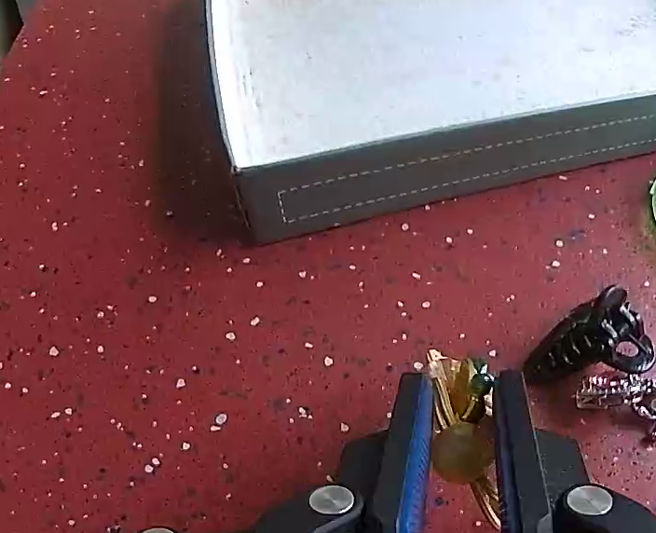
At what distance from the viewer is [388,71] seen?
253mm

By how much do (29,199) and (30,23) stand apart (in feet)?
0.621

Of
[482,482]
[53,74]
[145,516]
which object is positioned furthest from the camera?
[53,74]

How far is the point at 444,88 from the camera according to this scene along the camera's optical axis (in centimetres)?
24.1

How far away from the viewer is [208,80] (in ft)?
0.895

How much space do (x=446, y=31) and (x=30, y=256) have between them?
22.3 cm

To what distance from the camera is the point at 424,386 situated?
11.8 cm

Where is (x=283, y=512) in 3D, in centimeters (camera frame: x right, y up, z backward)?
(-0.8, -3.7, -8.2)

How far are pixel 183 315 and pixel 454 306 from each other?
0.091 meters

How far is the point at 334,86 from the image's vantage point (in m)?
0.251

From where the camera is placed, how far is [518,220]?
0.653 ft

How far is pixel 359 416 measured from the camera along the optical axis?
0.164m

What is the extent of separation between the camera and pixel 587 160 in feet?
0.677

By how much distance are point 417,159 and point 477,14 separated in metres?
0.144

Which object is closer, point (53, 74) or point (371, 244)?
point (371, 244)

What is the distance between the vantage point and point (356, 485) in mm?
91

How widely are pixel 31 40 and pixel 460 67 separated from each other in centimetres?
28.3

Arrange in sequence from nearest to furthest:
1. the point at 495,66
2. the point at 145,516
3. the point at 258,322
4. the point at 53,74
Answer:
the point at 145,516 < the point at 258,322 < the point at 495,66 < the point at 53,74

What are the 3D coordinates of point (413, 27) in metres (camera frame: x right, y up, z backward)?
(0.040, 0.122, -0.275)

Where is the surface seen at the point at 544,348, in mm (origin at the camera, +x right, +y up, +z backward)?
(64, -25, -163)

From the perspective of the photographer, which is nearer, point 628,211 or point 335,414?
point 335,414

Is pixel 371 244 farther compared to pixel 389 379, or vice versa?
pixel 371 244

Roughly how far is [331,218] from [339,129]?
2.00 inches
